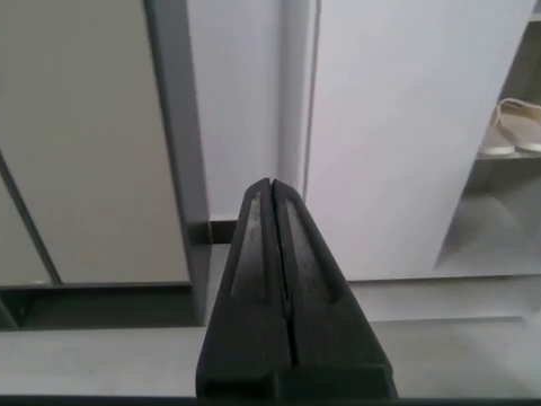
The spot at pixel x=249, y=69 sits 81cm from the camera.
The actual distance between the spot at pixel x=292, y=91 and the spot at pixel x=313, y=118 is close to 10cm.
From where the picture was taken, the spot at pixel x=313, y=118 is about 56cm away.
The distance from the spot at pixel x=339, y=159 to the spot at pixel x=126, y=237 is 40cm.
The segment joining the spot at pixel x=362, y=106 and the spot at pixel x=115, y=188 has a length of 41cm.
